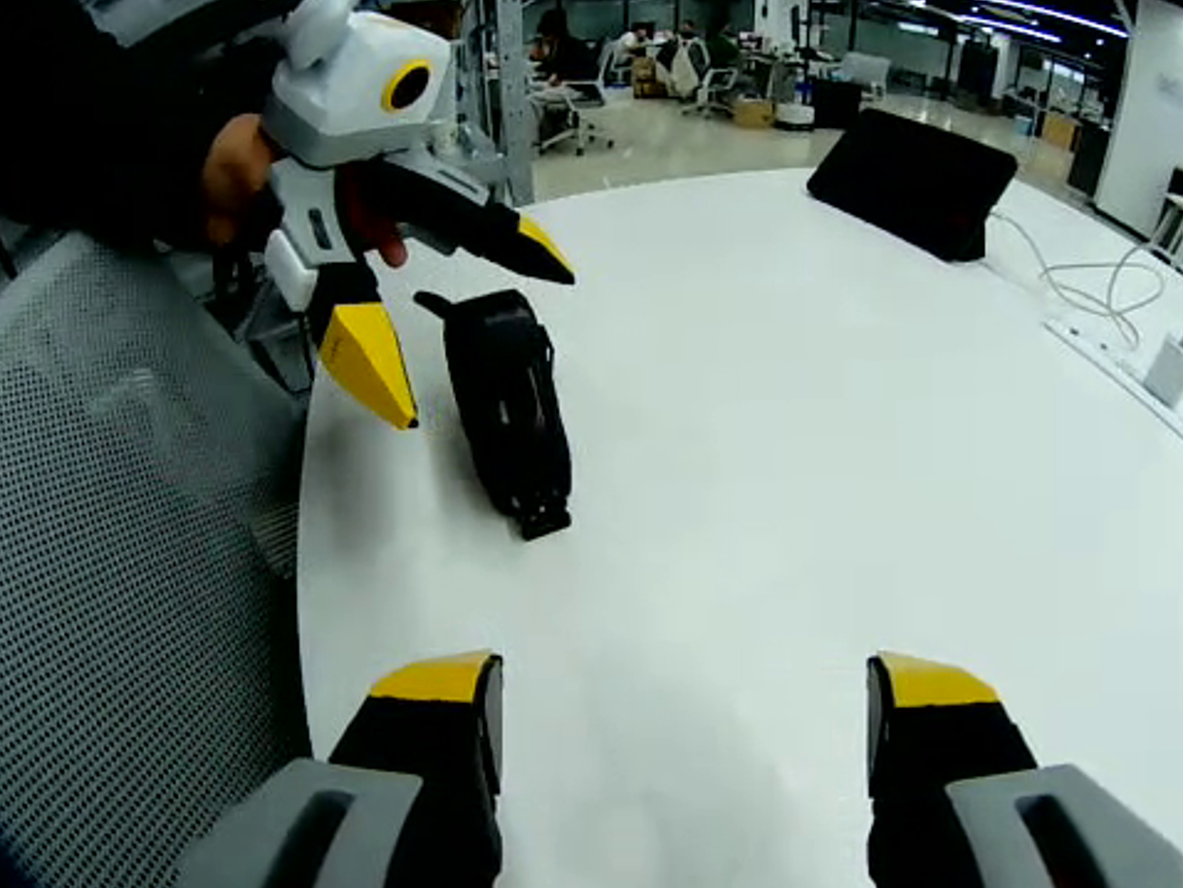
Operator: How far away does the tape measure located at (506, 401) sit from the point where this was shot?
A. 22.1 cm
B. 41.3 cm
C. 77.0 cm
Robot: A.
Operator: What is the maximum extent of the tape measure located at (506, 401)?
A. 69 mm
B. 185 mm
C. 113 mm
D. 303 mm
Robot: C.
